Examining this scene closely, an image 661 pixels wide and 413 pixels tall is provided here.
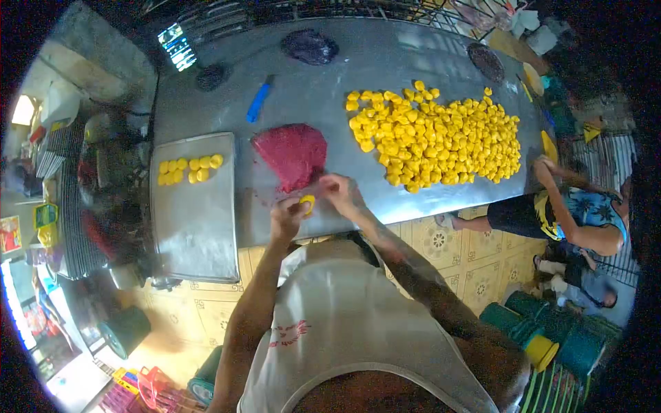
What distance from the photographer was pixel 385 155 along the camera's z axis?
0.587 meters

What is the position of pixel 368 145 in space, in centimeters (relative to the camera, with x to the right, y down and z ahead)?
(13.6, -18.9, 59.0)

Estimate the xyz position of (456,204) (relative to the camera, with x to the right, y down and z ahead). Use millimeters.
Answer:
(465, -21, 627)

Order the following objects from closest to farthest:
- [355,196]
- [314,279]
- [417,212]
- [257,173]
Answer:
[314,279], [355,196], [257,173], [417,212]

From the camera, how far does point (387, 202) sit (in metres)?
0.620

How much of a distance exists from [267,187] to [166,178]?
33.6cm

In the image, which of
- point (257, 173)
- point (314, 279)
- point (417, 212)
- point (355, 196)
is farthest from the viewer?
point (417, 212)

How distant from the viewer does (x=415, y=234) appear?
1.402 metres

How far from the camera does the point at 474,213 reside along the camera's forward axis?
4.573 feet

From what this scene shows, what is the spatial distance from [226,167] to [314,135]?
27.0cm

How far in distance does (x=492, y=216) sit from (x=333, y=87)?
1.080 metres

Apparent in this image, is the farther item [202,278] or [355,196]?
[202,278]

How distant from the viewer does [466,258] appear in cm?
140.1

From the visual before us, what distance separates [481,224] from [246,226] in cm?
176.5

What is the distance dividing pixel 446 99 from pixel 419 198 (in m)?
0.374

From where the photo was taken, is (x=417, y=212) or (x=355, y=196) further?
(x=417, y=212)

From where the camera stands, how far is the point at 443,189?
60.1 cm

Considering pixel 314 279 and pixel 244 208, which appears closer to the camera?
pixel 314 279

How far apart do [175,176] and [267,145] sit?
30.8cm

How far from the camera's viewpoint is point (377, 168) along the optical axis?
59.9cm

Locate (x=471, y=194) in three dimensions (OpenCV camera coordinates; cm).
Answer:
(53.2, -5.6, 61.7)

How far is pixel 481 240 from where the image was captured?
138.5cm

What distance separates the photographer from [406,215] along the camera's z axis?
0.633 meters
